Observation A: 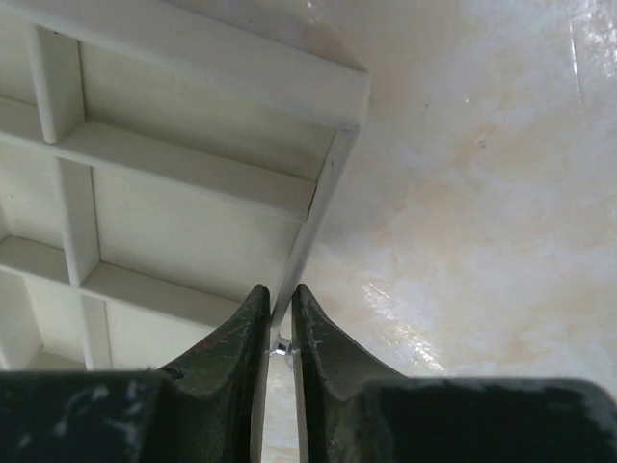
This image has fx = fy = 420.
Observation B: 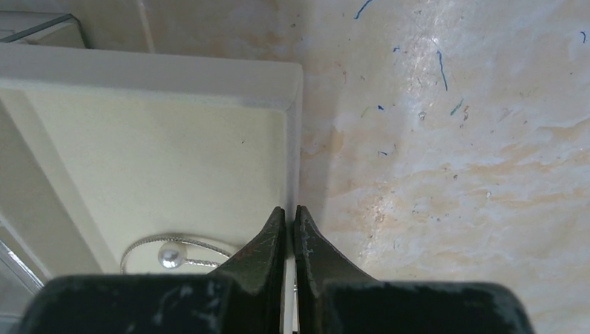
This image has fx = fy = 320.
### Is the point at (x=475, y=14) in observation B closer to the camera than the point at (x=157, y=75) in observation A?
nope

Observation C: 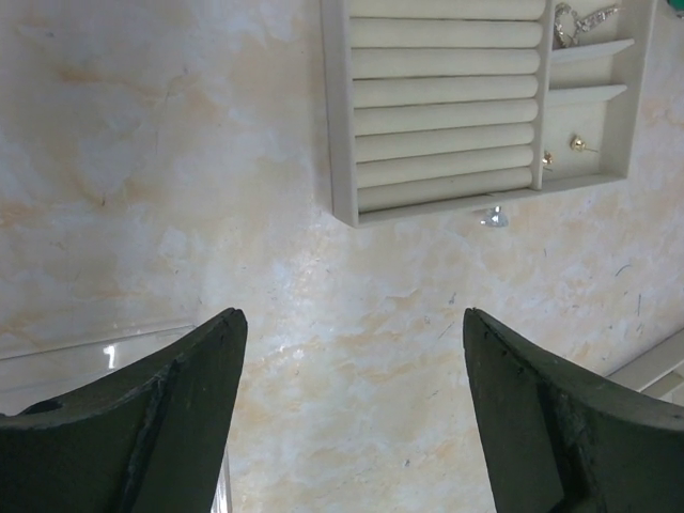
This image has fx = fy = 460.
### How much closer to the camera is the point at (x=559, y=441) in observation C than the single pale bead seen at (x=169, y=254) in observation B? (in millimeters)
104

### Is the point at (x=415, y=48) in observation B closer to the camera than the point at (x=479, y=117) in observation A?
nope

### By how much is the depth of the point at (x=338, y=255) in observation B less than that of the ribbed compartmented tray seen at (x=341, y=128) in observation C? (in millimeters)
164

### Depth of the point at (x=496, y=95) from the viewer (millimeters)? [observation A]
112

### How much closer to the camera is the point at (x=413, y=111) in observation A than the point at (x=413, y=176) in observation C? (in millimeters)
162

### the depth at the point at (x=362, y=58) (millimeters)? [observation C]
247

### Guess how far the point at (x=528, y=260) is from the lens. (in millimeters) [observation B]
262

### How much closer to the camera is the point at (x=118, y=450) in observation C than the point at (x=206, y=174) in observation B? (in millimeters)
80

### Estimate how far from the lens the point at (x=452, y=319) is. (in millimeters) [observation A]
170

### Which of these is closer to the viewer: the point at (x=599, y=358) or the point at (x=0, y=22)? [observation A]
point at (x=0, y=22)

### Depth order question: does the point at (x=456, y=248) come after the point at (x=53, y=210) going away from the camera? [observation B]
yep

